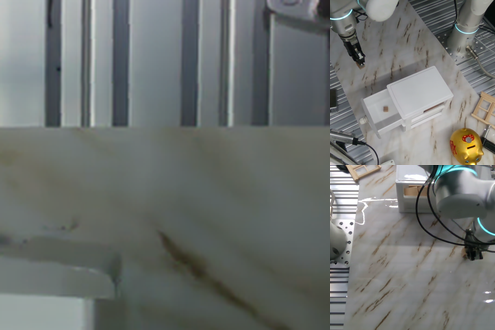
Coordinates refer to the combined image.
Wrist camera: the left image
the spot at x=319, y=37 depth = 495 mm
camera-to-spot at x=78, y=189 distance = 493 mm
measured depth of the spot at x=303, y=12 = 482 mm
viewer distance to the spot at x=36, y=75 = 493 mm
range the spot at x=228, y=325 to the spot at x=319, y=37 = 172 mm
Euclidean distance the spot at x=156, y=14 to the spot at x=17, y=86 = 92 mm
